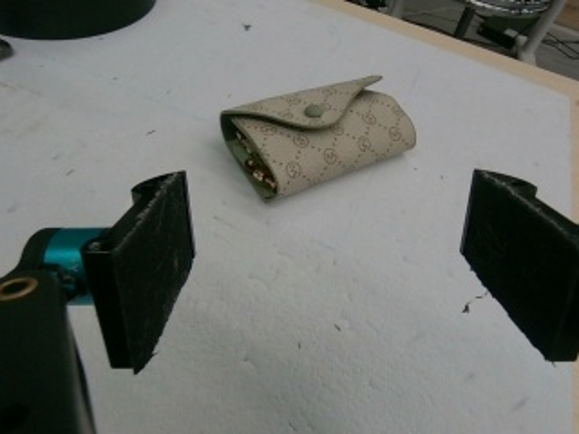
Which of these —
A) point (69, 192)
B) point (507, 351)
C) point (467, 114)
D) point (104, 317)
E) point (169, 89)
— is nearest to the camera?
point (104, 317)

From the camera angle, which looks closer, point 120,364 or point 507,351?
point 120,364

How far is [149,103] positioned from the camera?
0.835 ft

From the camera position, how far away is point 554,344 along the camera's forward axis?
78mm

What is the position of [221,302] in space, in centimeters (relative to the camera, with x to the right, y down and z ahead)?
(-3.0, 3.8, 17.6)

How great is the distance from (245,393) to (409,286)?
9.2 centimetres

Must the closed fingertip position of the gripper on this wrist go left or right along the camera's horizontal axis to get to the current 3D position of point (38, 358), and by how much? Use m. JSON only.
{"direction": "left", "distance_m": 0.044}

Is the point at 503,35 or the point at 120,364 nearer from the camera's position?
the point at 120,364

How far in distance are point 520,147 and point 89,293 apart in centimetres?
28.7

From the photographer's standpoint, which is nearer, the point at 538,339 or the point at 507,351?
the point at 538,339

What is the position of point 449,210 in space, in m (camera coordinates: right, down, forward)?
(0.093, -0.004, 0.227)

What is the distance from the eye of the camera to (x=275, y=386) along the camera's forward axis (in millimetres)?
157

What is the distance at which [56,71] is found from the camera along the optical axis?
26.4 cm

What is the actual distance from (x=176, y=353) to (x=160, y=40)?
0.243 meters

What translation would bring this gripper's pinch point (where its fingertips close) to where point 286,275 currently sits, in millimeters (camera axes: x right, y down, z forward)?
(-12, 22, 76)

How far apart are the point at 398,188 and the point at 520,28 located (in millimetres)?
2078

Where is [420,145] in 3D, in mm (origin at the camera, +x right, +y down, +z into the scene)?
(87, -48, 260)

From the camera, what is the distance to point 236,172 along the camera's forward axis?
226 millimetres

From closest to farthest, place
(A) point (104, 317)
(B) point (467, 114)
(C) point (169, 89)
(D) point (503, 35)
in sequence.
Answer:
(A) point (104, 317) → (C) point (169, 89) → (B) point (467, 114) → (D) point (503, 35)

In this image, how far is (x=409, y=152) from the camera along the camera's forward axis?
10.02 inches

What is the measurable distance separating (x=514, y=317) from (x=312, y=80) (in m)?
0.240

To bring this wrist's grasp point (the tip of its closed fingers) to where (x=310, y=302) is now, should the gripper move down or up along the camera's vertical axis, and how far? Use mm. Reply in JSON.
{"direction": "down", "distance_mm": 33}

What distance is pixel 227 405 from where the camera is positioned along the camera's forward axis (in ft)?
0.494

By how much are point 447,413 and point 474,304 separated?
0.056 m

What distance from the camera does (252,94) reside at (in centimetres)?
27.3

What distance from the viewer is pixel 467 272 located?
7.93 inches

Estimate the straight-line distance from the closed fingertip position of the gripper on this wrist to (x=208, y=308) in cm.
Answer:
8.4
